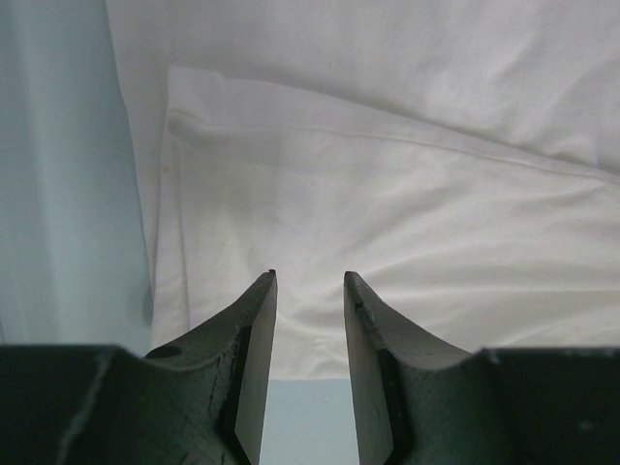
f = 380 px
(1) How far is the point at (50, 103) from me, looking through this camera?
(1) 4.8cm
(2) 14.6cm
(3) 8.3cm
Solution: (2)
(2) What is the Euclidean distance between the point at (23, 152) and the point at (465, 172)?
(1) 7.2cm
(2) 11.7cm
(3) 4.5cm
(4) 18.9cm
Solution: (4)
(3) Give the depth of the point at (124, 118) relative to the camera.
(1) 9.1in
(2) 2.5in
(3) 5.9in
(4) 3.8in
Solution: (3)
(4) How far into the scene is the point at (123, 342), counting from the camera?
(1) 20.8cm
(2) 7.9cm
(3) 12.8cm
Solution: (1)
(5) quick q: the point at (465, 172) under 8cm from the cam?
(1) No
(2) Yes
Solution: (1)
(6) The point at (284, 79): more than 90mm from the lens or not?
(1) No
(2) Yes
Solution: (2)
